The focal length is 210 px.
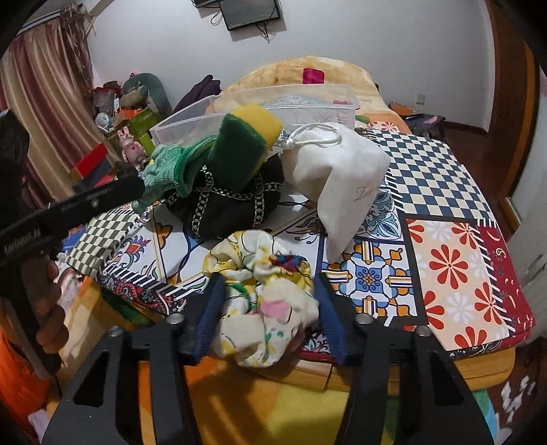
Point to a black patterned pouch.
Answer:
(232, 205)

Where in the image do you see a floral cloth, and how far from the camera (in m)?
(263,301), 0.095 m

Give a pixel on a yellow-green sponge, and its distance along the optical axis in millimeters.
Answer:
[246,144], 119 millimeters

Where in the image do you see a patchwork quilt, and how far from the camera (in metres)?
[444,253], 0.121 metres

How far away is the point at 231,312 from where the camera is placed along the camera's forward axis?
9.7 cm

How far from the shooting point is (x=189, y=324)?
0.07m

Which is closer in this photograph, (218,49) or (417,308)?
(417,308)

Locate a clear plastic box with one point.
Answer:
(312, 114)

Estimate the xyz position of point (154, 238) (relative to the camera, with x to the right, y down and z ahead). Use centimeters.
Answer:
(-11.2, 1.1, 18.8)

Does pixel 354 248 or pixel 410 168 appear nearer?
pixel 354 248

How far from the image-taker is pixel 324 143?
12.4 centimetres

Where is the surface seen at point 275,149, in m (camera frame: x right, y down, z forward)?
(0.005, -0.049, 0.126)

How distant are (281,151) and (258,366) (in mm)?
127

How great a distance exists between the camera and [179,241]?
179 millimetres

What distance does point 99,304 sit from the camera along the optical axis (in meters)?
0.16

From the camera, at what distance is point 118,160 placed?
1484 mm

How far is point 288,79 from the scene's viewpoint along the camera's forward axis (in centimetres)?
67.0

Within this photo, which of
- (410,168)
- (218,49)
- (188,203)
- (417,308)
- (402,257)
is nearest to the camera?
(417,308)

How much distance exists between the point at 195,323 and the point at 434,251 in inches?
6.54

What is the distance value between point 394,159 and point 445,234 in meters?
0.12

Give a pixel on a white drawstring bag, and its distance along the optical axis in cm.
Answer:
(338,174), 11.1 cm

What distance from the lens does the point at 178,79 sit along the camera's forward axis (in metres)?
1.38

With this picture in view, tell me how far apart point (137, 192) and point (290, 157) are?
0.349 ft
